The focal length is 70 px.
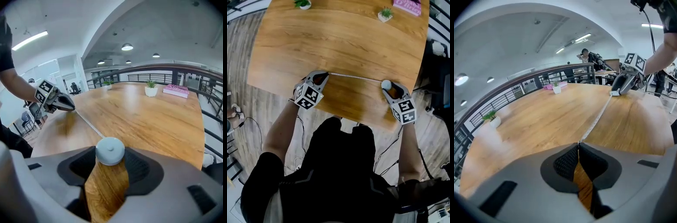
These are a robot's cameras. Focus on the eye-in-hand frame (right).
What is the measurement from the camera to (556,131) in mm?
166

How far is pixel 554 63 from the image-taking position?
4.999 m

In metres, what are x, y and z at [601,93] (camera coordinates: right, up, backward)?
(0.179, 0.092, -0.290)

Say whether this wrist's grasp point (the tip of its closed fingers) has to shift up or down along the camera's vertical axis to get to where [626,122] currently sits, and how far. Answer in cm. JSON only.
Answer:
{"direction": "up", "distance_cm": 2.4}

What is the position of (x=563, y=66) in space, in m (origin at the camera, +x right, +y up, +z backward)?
(-0.058, 0.703, -0.919)

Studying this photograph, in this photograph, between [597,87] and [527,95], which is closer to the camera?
[597,87]

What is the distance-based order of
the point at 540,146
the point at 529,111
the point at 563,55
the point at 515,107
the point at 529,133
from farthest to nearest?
the point at 563,55 > the point at 515,107 > the point at 529,111 > the point at 529,133 > the point at 540,146

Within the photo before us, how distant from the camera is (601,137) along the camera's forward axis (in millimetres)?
115

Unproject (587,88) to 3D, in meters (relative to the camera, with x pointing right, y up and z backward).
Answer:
(0.142, 0.156, -0.403)

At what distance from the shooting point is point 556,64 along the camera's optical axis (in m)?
5.035

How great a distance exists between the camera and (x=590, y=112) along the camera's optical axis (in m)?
0.190

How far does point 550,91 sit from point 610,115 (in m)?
0.486

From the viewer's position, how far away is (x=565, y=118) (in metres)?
0.198

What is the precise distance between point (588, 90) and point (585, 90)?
19mm

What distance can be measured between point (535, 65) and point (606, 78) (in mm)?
5797

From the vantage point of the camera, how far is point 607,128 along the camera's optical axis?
127 millimetres

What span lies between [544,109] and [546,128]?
121mm

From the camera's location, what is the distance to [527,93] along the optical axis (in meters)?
0.802

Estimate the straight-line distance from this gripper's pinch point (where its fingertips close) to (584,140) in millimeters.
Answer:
21

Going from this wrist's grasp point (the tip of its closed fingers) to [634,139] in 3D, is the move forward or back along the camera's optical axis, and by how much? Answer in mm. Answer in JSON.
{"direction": "back", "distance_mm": 25}

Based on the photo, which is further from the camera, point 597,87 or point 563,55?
point 563,55

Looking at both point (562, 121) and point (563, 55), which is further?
point (563, 55)

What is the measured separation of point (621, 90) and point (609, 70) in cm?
203.3

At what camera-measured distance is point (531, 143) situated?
0.500 ft

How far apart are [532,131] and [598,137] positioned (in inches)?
7.03

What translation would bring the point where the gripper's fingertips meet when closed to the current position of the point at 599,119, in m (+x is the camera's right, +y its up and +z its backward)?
(0.062, 0.031, -0.051)

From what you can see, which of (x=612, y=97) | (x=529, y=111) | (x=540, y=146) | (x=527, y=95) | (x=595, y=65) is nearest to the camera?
(x=540, y=146)
